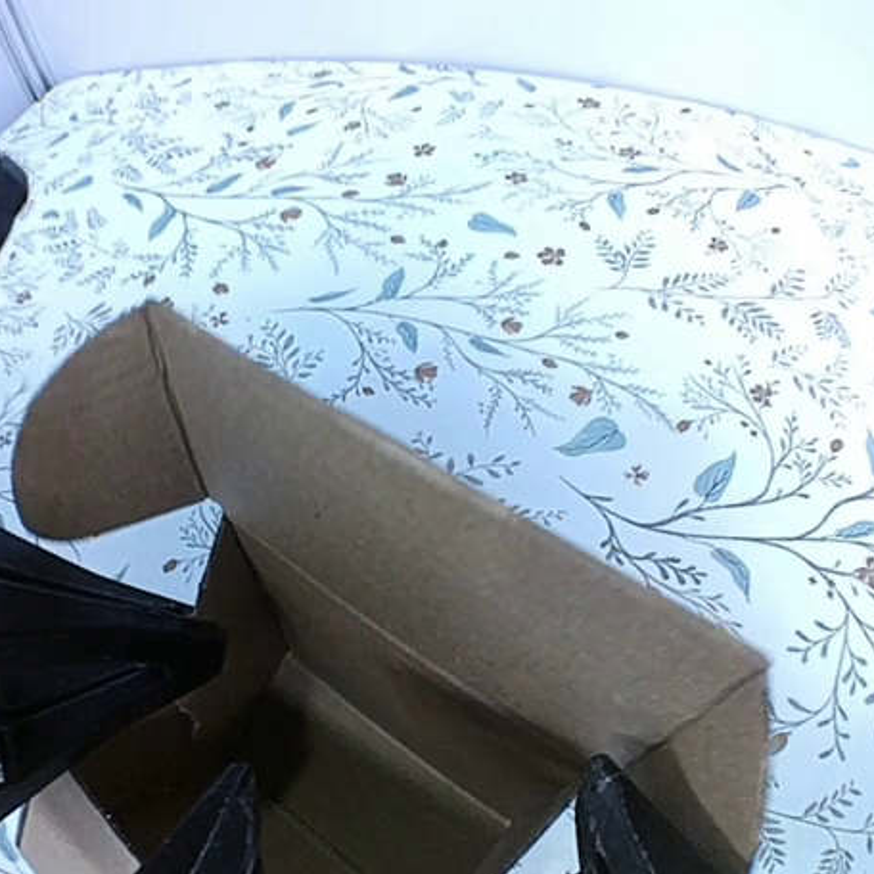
gripper advance to level with the plain brown cardboard box seen at column 434, row 660	3.3 cm.
the plain brown cardboard box seen at column 434, row 660 lateral position vs fingertips	Right 0.4 cm.
